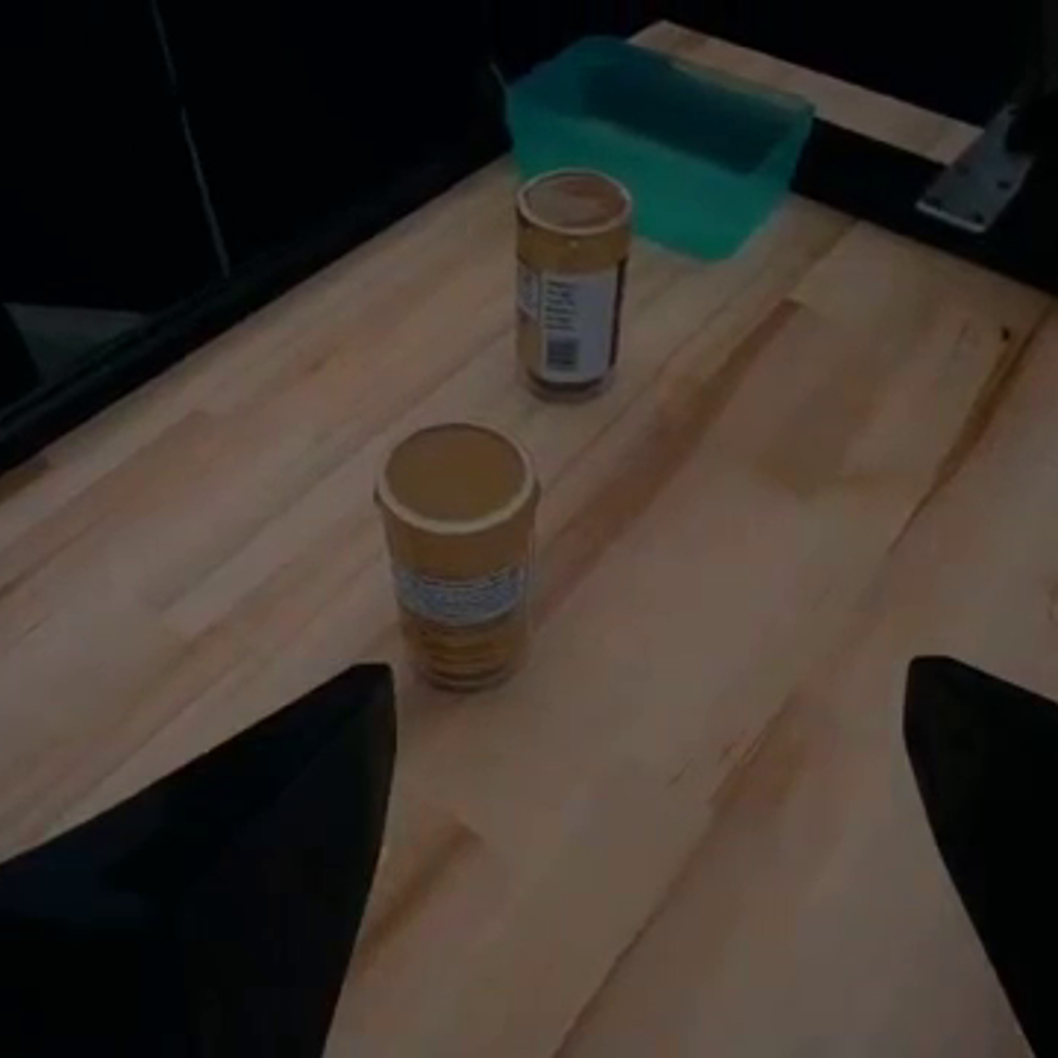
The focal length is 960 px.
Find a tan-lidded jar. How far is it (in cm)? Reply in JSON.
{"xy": [571, 204], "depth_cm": 47.7}
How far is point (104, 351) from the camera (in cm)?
53.1
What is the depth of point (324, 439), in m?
0.516
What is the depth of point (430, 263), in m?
0.622
